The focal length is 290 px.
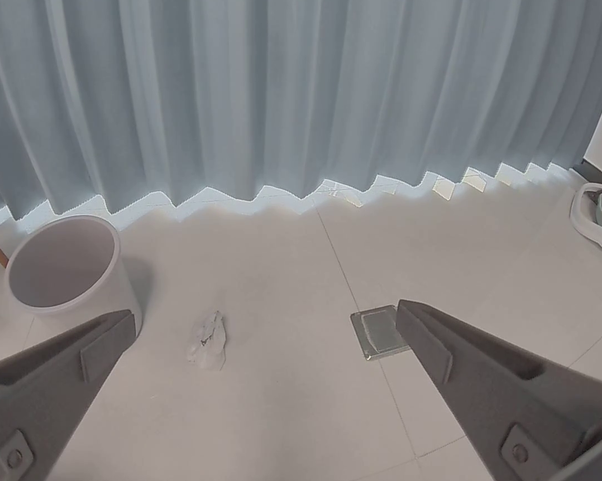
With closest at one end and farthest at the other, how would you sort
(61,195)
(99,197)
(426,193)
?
(61,195) → (99,197) → (426,193)

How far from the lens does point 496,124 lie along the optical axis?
0.891 m

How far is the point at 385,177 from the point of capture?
3.339ft

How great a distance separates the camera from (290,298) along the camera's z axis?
2.292ft

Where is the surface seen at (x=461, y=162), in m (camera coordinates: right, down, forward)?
(0.566, -0.249, 0.925)

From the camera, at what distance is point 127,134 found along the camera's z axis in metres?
0.683

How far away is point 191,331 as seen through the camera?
1.975ft

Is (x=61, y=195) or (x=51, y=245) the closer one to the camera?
(x=51, y=245)

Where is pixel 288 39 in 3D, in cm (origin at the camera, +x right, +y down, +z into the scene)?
(-2.1, -47.4, 58.3)

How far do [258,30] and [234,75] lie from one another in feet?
0.399

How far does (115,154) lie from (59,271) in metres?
0.361

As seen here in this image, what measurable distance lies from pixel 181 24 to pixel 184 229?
56.3cm

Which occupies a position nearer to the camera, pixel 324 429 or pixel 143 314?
pixel 324 429

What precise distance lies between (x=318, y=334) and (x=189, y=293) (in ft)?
1.033

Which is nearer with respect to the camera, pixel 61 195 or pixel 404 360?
pixel 404 360

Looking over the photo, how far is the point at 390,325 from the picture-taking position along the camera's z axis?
664mm

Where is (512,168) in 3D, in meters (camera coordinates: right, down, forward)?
(1.007, -0.286, 1.183)

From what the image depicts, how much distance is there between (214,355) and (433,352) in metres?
0.552

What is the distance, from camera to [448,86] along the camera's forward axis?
27.80 inches

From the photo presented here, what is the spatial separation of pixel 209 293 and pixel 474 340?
0.673m

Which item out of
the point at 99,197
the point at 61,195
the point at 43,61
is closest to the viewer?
the point at 43,61

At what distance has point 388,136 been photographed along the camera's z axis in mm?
841

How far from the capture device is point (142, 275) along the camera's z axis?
2.267ft
